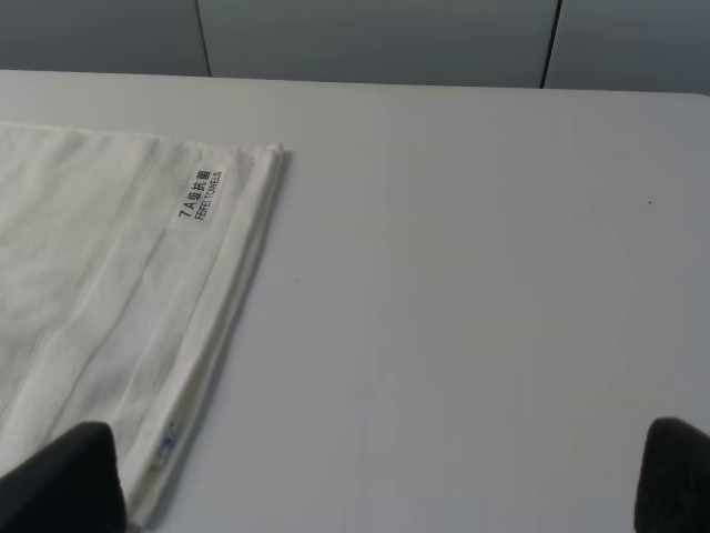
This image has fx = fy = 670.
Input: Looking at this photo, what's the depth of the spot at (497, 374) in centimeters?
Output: 43.3cm.
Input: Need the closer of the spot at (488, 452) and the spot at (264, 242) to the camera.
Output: The spot at (488, 452).
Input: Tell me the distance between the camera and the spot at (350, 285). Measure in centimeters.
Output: 48.0cm.
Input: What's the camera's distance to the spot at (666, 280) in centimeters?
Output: 49.1cm.
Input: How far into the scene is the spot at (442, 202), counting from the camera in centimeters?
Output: 53.9cm.
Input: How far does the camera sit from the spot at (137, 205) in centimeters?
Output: 53.3cm.
